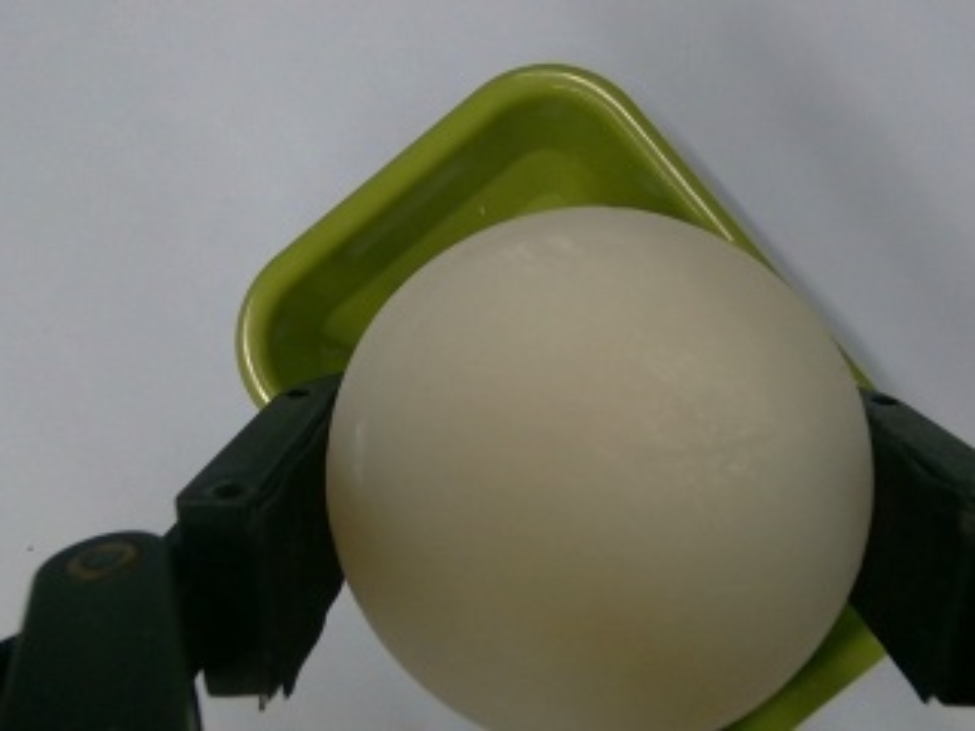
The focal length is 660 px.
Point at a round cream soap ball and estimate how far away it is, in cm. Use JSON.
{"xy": [601, 473], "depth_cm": 7.0}
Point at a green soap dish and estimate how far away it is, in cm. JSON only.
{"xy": [549, 144], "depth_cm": 13.6}
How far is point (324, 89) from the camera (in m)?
0.162
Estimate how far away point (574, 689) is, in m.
0.072
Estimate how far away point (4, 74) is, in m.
0.170
